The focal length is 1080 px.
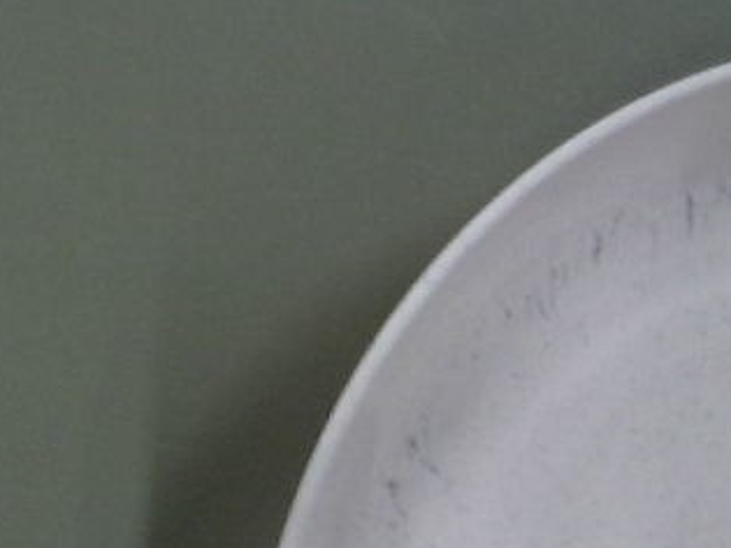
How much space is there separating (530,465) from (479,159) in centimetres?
5.5

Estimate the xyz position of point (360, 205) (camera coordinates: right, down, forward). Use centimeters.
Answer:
(-0.1, -1.2, 19.6)

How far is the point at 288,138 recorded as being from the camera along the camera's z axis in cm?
19.2

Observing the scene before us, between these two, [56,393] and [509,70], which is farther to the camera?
[509,70]

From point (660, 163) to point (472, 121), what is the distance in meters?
0.035

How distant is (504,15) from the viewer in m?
0.204

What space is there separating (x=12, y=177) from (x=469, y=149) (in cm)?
8.3

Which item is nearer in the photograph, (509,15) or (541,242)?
(541,242)

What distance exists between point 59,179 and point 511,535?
0.096m

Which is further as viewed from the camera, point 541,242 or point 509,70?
point 509,70

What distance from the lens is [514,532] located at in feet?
0.612

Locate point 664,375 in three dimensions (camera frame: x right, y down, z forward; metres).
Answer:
(0.051, 0.017, 0.195)

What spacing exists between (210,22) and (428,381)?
0.074 metres

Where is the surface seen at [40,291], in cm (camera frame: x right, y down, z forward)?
(-5.5, 0.3, 18.0)

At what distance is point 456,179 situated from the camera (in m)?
0.200

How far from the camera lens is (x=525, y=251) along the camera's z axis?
0.178m

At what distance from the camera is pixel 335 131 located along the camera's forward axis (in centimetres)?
19.5

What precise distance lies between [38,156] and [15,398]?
0.041 m

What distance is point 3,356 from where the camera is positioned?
0.178m

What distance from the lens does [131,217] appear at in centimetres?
18.5

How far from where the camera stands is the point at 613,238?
0.186 m
